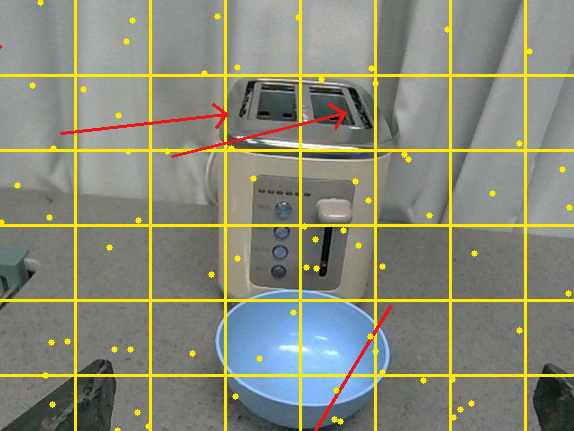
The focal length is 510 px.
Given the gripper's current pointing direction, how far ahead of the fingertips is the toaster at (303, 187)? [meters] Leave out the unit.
0.332
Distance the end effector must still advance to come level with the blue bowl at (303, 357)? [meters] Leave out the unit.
0.286
